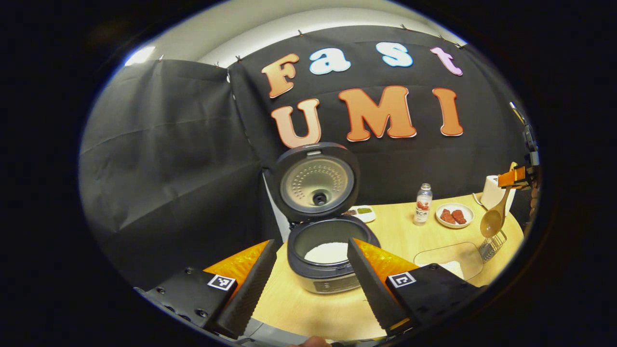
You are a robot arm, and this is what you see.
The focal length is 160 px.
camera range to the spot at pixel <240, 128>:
99.2 cm
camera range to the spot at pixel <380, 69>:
52.8 cm
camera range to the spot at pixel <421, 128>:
54.8 cm
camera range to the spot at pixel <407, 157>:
63.6 cm
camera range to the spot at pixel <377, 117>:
64.2 cm
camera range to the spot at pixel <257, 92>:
93.0 cm
